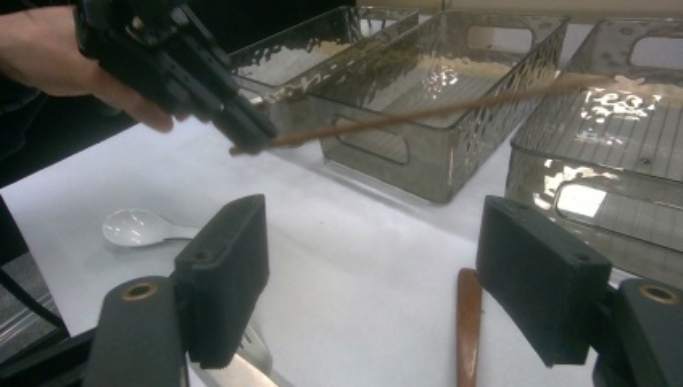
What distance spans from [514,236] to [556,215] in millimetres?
177

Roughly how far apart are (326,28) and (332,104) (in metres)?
0.296

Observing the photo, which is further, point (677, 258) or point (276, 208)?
point (276, 208)

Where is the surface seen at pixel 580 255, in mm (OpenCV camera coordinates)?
(48, 12, 70)

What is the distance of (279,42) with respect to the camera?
50.3cm

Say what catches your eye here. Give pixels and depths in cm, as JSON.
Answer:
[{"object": "brown wooden handle", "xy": [469, 321], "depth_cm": 21.2}]

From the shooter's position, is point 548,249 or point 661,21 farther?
point 661,21

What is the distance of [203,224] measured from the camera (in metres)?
0.333

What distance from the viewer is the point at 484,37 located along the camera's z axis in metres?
0.445

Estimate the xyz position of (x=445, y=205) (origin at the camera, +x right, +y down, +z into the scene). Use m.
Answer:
(0.089, 0.010, 0.300)

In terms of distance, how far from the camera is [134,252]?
1.052 feet

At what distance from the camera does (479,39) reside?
1.476ft

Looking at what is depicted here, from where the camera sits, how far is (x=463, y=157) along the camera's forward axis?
28.3 centimetres

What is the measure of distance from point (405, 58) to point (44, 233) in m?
0.448

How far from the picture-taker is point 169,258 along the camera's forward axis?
12.07 inches

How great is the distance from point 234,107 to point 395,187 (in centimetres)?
15.8

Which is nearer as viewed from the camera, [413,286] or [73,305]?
[413,286]

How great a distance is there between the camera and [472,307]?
0.219 metres
